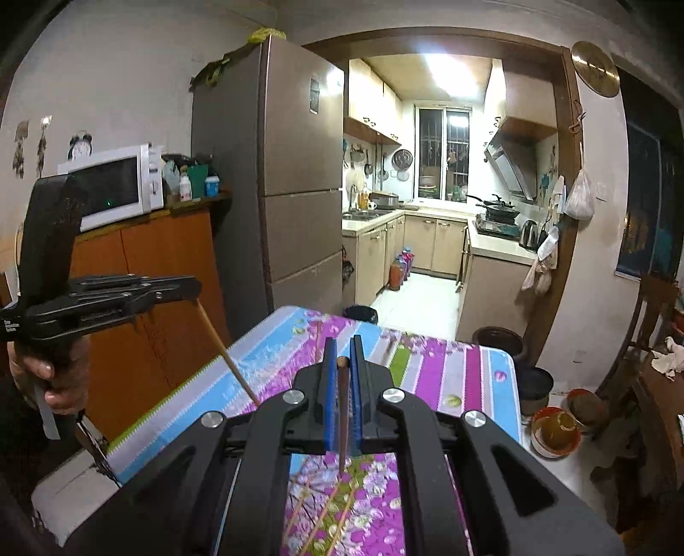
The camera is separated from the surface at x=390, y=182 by 339 cm.
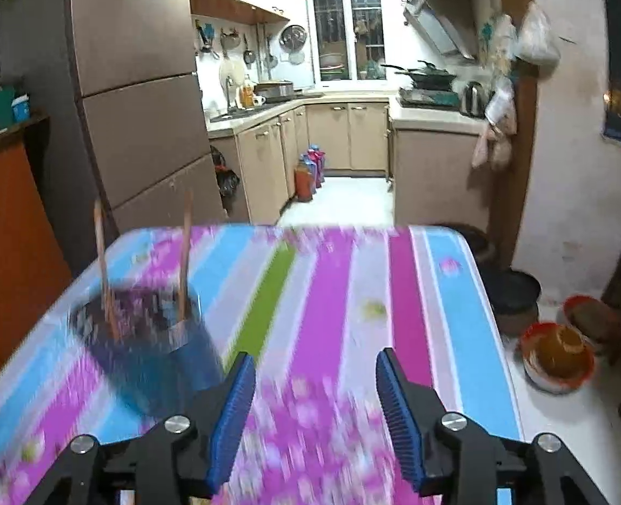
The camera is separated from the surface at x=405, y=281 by 49 cm.
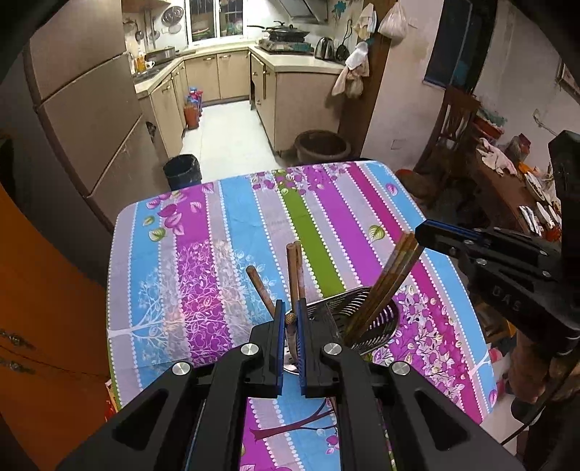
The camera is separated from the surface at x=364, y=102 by 118 cm.
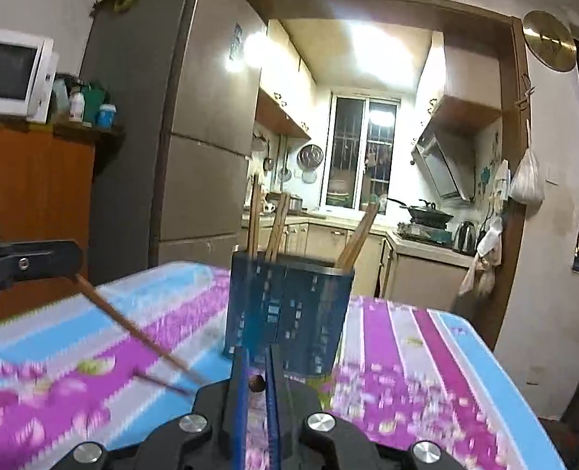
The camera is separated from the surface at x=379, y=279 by 268 cm.
